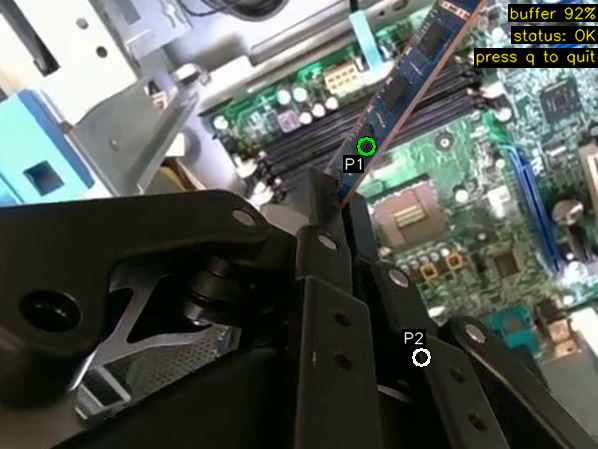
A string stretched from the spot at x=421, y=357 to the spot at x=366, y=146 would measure 75 mm.
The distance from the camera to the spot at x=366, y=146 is 153 mm.
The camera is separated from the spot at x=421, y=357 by 91 mm.
